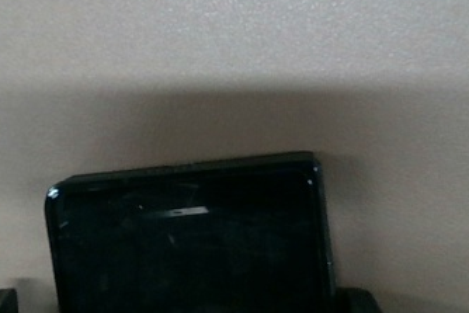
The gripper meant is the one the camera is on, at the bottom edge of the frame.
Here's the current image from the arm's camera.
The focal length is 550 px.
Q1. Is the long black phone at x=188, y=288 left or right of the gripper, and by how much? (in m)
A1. 0.004 to the right

